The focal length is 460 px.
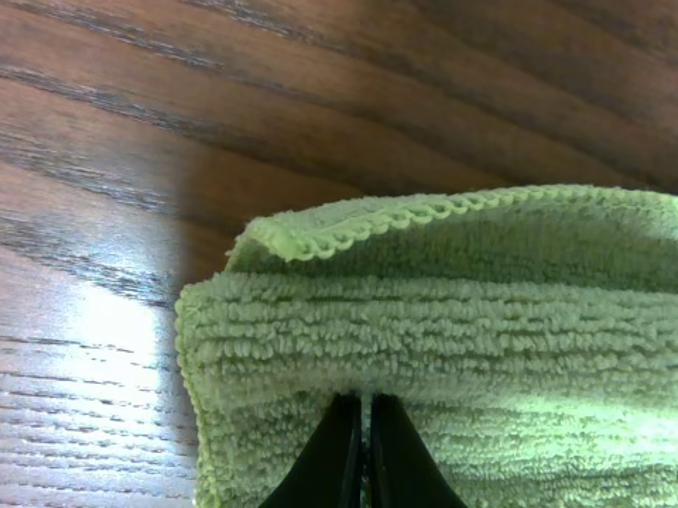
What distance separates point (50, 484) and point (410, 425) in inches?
2.94

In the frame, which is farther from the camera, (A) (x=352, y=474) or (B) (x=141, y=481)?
(B) (x=141, y=481)

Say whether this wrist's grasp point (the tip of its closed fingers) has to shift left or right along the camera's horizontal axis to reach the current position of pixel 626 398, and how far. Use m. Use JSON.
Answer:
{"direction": "right", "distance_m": 0.053}

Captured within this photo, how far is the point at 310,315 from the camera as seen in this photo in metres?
0.082

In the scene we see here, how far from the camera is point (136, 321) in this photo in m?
0.088

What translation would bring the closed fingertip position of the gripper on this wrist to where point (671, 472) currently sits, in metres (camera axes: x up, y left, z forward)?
(-0.018, -0.074, 0.008)

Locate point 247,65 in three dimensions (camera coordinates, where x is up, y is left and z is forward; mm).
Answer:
(32, 15, 79)

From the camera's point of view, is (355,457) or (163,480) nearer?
(355,457)

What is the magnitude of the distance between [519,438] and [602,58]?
78 millimetres

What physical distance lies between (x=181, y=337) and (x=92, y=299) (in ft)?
0.062

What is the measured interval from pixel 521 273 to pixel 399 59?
4.6cm

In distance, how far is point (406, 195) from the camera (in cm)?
8.8

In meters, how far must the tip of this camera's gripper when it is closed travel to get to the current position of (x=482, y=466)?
0.029

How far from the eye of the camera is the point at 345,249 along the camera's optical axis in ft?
0.244

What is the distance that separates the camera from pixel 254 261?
3.21 inches

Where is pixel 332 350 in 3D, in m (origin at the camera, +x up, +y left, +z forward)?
(-0.017, 0.001, 0.082)

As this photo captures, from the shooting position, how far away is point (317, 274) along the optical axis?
0.274ft

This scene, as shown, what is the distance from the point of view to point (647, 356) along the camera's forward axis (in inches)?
3.40

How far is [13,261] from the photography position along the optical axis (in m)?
0.083

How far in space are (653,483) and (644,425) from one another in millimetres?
23

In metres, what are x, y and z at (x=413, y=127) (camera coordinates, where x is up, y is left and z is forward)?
(0.023, -0.014, 0.084)

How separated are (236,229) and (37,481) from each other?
66mm

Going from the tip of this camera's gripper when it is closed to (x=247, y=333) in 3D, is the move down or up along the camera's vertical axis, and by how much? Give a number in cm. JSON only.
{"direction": "up", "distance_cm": 2.0}

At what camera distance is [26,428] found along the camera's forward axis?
0.091 metres
